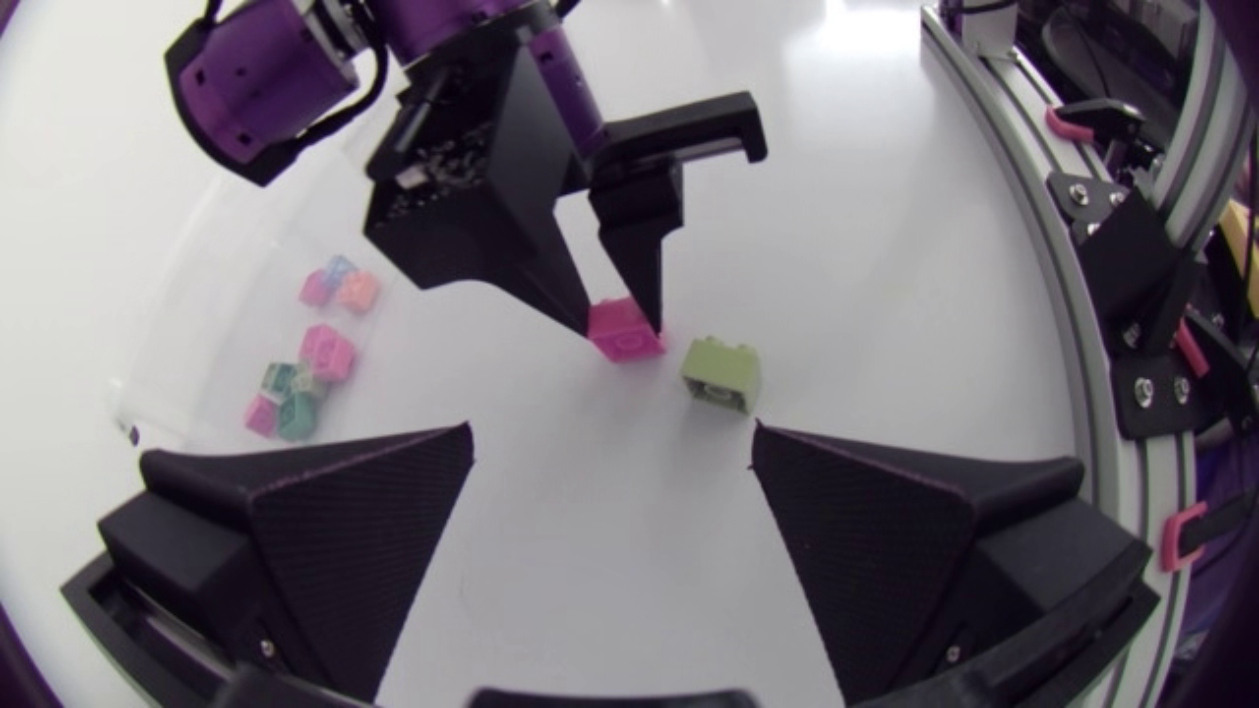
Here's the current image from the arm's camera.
the pink brick at column 622, row 335, width
3.1cm

How far away from the viewer does the green brick at column 719, row 366 sit?
18.9cm

I want to know how far the pink brick at column 622, row 335 is from the camera.
22.1cm

